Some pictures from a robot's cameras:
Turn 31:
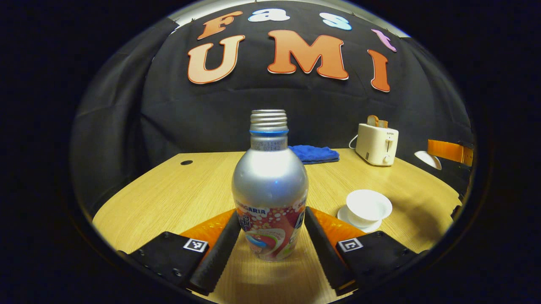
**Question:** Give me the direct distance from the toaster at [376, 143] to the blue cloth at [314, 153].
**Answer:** 11.5 inches

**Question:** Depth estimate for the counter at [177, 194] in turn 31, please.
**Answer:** 12.1 inches

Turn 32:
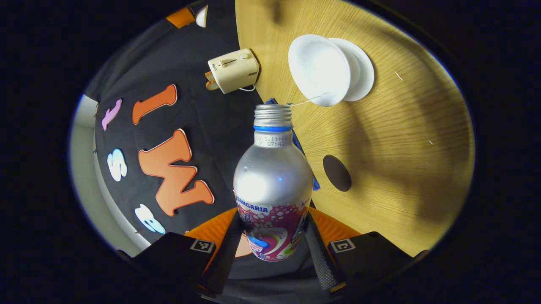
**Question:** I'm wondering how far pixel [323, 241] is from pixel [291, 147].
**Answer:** 3.3 inches

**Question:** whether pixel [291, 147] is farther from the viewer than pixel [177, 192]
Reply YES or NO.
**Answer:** NO

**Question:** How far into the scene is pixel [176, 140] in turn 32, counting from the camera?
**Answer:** 20.0 inches

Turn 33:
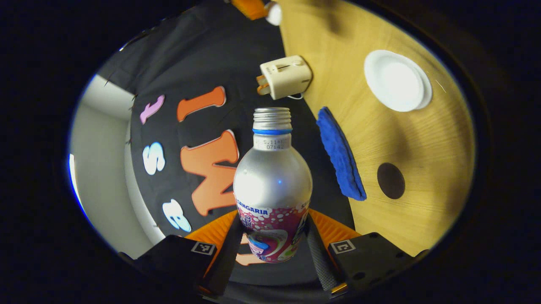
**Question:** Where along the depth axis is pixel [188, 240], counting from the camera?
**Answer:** 2.5 inches

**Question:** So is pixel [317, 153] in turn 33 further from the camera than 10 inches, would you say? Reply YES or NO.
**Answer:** YES

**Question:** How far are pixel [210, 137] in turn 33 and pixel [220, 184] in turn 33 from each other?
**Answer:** 10.8 inches

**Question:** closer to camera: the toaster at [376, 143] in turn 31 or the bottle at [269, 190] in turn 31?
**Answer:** the bottle

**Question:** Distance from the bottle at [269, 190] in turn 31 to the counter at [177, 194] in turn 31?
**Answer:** 14.1 inches

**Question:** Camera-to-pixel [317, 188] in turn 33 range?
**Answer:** 22.8 inches

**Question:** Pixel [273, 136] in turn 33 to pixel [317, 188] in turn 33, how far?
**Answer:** 22.5 inches

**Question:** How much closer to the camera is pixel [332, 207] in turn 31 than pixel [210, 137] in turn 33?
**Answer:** 15.0 inches

